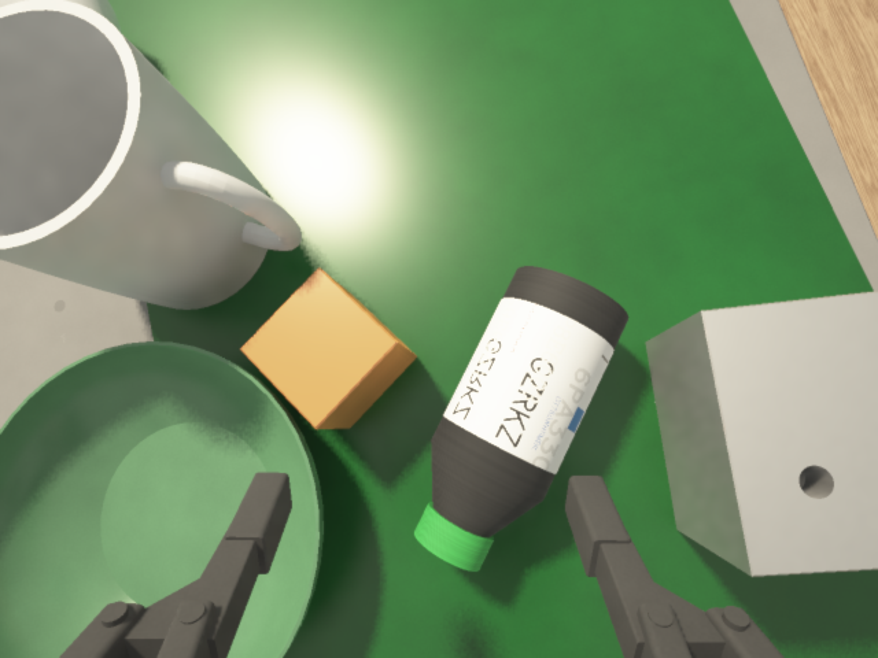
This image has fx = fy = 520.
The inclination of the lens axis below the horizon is 78 deg.
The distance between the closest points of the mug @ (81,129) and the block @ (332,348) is 1.7 centimetres.
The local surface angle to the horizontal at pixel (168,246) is 89 deg.
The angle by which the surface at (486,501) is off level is 32 deg.
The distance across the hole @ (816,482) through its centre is 1.0 centimetres.
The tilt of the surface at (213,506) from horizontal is 0 deg.
